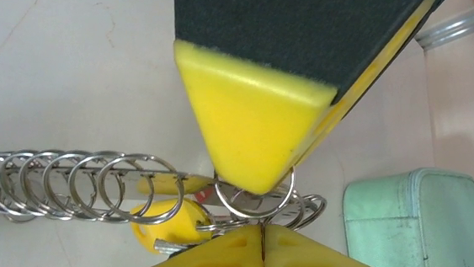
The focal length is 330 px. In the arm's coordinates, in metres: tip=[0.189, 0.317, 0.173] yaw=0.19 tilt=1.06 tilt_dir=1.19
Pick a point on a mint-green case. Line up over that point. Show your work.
Mint-green case: at (428, 251)
Going straight down, the gripper lands at: (84, 242)
Offset right in the picture: about 0.293 m
Offset up in the picture: about -0.004 m
Picture right, in the arm's axes = (cos(yaw), sin(yaw)) = (cos(0.19), sin(0.19)) = (0.982, 0.189)
Picture up, in the arm's axes = (-sin(yaw), cos(yaw)) = (-0.189, 0.982)
Move = offset right * picture right + offset up * picture up = 0.293 * (0.982, 0.189) + (-0.004) * (-0.189, 0.982) = (0.288, 0.051) m
Goal = tip + move = (0.189, 0.317) + (0.288, 0.051) = (0.477, 0.368) m
Distance to move = sqrt(0.288^2 + 0.051^2) = 0.292 m
Lined up before moving (within 0.02 m)? 0.292 >= 0.02, so no
